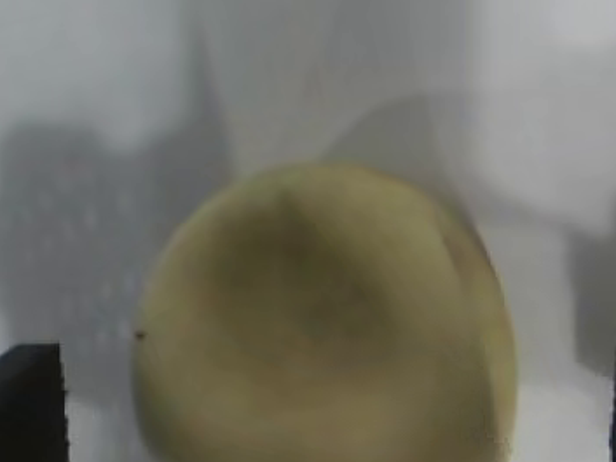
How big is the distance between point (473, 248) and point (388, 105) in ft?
0.10

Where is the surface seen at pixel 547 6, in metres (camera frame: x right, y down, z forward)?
(0.038, -0.036, 0.141)

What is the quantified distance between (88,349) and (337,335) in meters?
0.08

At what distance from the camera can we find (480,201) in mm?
150

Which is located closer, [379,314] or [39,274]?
[379,314]

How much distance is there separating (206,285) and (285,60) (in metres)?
0.05

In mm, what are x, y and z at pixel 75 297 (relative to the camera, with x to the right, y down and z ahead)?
(-48, 14, 188)

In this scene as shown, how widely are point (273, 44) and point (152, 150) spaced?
0.109ft

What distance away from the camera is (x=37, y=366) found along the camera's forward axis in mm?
111

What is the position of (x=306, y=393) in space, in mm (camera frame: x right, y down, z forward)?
(0, 23, 130)

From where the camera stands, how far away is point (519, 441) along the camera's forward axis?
0.502 feet

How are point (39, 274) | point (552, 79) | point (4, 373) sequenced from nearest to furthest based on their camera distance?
point (4, 373), point (552, 79), point (39, 274)

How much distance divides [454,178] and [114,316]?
0.08 m

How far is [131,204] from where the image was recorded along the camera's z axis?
179 mm

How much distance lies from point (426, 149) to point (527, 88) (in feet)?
0.07

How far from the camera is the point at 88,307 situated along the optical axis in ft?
0.61

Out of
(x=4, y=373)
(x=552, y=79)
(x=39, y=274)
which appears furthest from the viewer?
(x=39, y=274)

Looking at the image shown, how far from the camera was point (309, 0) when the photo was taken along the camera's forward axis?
0.16 meters

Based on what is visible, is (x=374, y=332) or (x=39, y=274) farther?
(x=39, y=274)

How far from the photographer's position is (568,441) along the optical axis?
15.0 centimetres

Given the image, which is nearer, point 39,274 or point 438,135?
point 438,135

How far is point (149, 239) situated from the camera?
178 mm

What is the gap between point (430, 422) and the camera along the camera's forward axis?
12.4 cm
